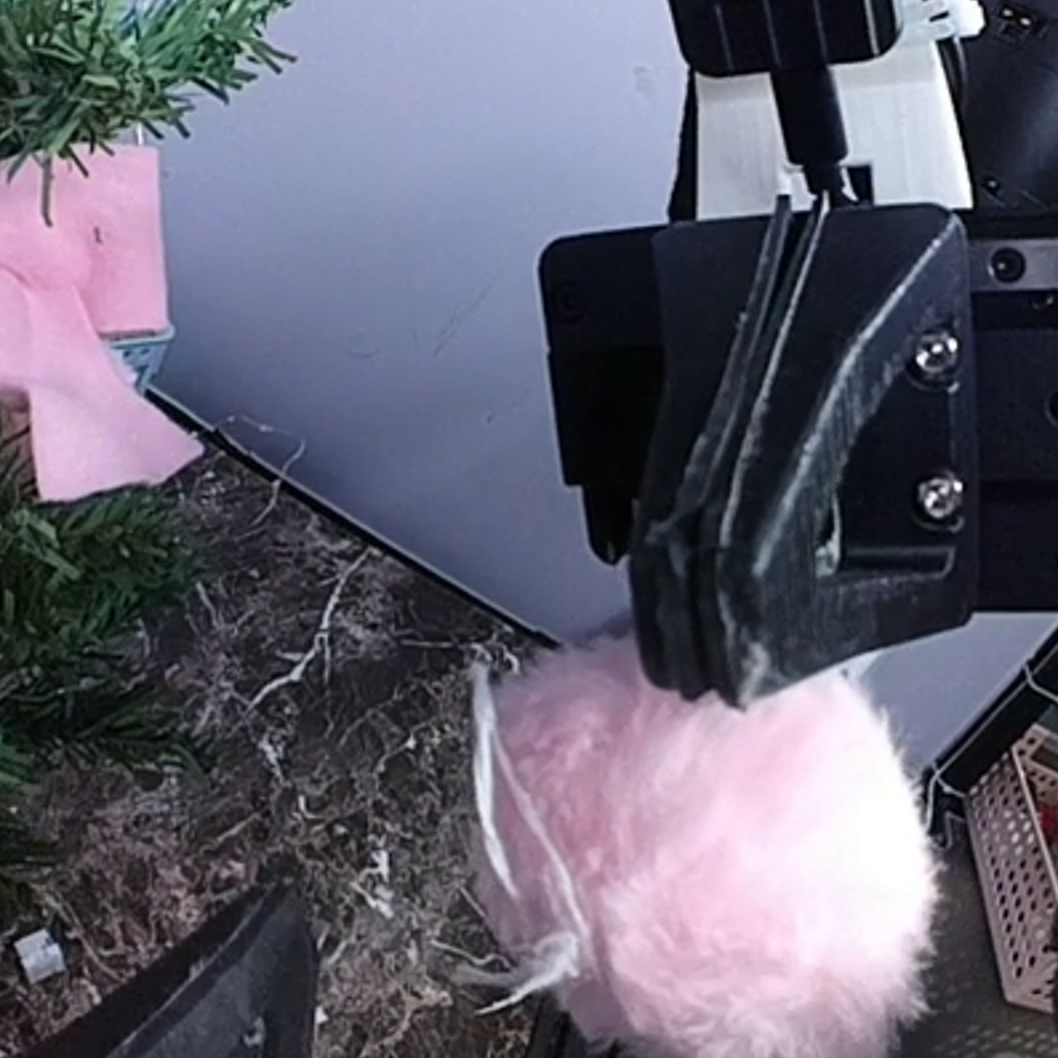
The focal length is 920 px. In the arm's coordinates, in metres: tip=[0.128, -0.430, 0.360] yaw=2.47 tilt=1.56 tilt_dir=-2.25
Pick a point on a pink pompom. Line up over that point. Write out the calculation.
Pink pompom: at (744, 854)
Going straight down, the gripper lands at: (687, 943)
Error right in the picture ≈ -0.005 m (measured parallel to the ground, though from here the point appears right of the landing spot)
Error up in the picture ≈ -0.003 m
Picture right, in the arm's axes = (cos(yaw), sin(yaw)) = (cos(2.47), sin(2.47)) = (-0.783, 0.622)
Picture up, in the arm's axes = (-sin(yaw), cos(yaw)) = (-0.622, -0.783)
Move = error right × picture right + error up × picture up = -0.005 × (-0.783, 0.622) + (-0.003) × (-0.622, -0.783) = (0.006, -0.001) m
Target = tip + move = (0.128, -0.430) + (0.006, -0.001) = (0.134, -0.431) m
Distance to move = √(0.006² + (-0.001)²) = 0.006 m
Lined up to begin with (within 0.02 m)? 0.006 < 0.02, so yes
